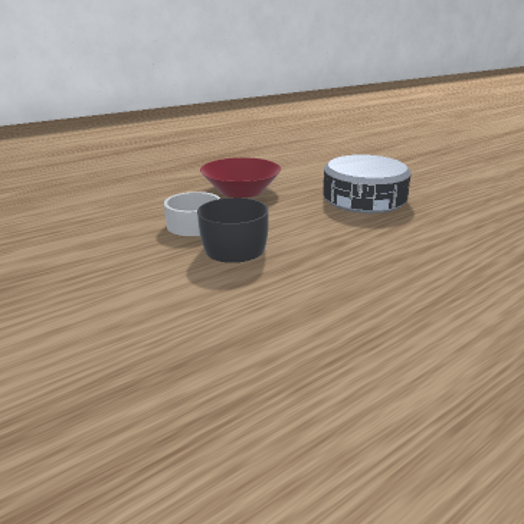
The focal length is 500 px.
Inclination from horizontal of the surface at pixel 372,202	90°
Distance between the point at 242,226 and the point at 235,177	19.2 cm
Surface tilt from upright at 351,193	0°
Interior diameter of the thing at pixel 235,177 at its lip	8.0 cm
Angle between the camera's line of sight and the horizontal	28°
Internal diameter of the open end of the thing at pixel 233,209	5.2 cm
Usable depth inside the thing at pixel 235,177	2.1 cm
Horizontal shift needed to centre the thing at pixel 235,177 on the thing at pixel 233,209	13.9 cm
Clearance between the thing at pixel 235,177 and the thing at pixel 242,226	7.1 cm
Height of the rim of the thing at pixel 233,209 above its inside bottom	2.8 cm
